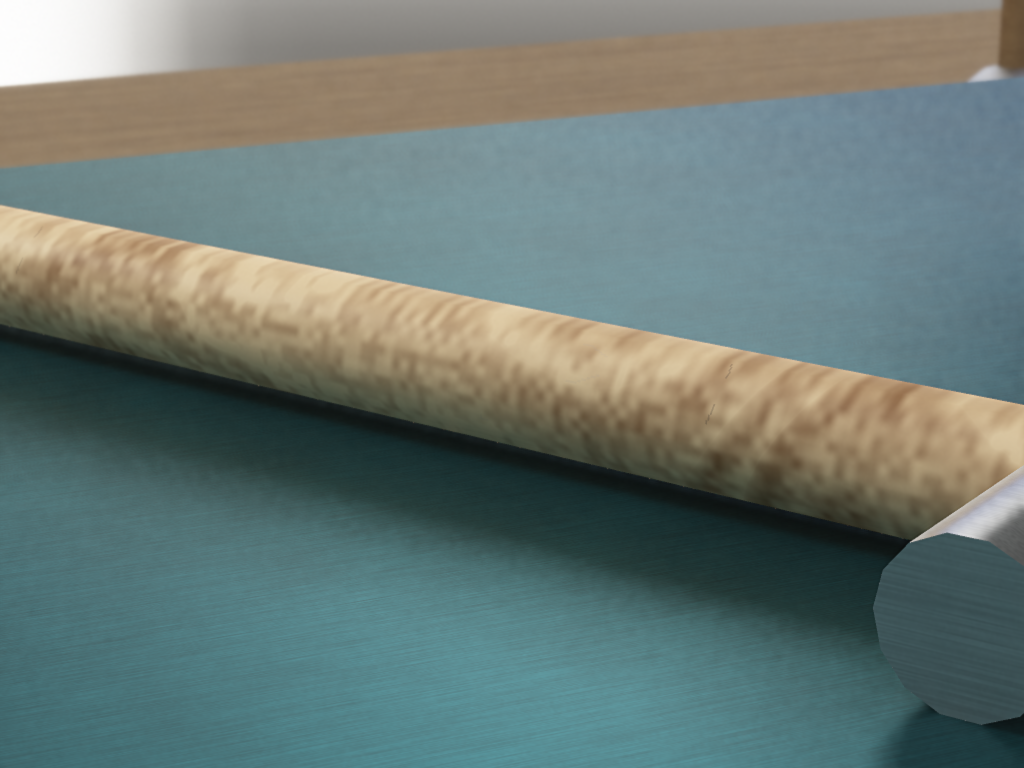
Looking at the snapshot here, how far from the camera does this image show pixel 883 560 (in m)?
0.361

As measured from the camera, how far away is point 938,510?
351 millimetres

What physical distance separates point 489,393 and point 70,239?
111 mm

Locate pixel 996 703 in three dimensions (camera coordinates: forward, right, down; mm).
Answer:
(303, 64, 43)

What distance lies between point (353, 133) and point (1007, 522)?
13.201 ft

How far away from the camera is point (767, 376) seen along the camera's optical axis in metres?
0.372

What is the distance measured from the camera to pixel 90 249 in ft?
1.497

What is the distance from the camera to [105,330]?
1.487 ft

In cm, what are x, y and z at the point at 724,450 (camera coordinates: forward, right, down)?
(37.1, 3.5, 1.1)

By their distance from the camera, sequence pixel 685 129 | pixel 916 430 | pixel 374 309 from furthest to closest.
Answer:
pixel 685 129, pixel 374 309, pixel 916 430

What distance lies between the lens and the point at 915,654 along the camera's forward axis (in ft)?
1.014

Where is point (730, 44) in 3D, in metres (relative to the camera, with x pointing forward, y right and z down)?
(5.205, 0.499, -0.775)

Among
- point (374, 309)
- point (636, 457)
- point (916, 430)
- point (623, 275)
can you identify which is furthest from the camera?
point (623, 275)

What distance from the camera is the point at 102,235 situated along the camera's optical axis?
459 mm

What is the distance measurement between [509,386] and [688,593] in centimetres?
6.2

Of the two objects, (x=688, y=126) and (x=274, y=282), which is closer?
(x=274, y=282)

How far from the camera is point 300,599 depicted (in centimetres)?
34.7

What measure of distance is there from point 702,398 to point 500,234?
0.636ft

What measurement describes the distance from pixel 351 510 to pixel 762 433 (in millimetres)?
70

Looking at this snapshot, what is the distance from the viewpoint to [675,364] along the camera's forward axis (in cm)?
38.0

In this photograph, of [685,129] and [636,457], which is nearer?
[636,457]

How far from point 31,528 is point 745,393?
119mm

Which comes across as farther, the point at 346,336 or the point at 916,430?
the point at 346,336
